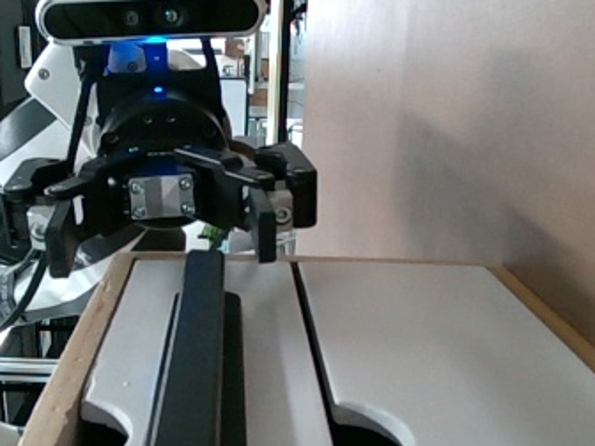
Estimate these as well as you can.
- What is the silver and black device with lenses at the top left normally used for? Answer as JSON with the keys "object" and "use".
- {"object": "camera", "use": "capturing images of what is in front of it"}
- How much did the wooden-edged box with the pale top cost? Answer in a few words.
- Can't tell from the photo.
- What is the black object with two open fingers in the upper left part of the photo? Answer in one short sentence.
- It is a robot gripper.
- Has the point seen at (x=193, y=393) got more than 200 millimetres of space between it and the camera?
- no
